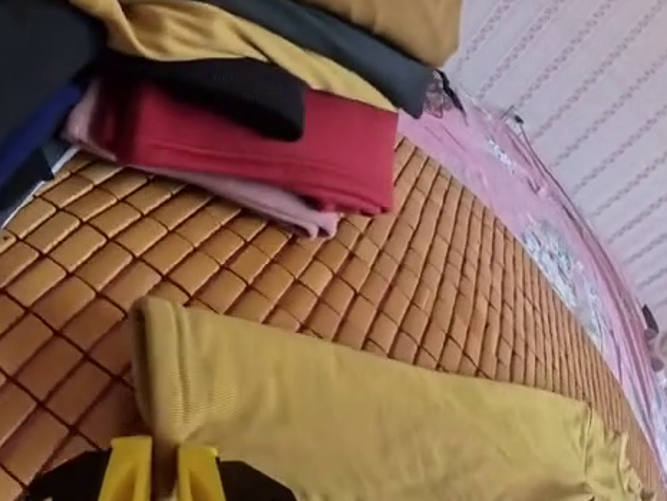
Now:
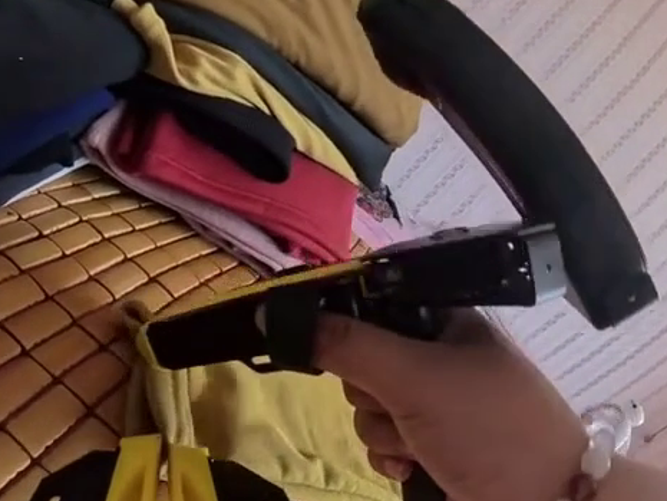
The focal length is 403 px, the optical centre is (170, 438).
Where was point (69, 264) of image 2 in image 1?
[74, 285]
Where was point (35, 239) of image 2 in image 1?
[35, 262]
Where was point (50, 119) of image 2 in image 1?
[6, 154]
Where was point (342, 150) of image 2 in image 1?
[368, 80]
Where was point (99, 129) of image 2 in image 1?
[77, 119]
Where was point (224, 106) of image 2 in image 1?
[206, 69]
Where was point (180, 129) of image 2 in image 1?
[166, 99]
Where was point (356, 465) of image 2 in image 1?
[391, 462]
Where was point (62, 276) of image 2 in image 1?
[68, 302]
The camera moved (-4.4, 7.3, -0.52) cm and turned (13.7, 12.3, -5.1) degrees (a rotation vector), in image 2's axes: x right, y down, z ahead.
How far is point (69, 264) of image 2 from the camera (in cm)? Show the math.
Same point in image 1: (74, 285)
Lens distortion: too large to triangulate
Depth by eye ≈ 26.4 cm
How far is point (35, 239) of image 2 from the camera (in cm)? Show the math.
Same point in image 1: (35, 262)
Lens distortion: too large to triangulate
Depth by eye ≈ 26.4 cm
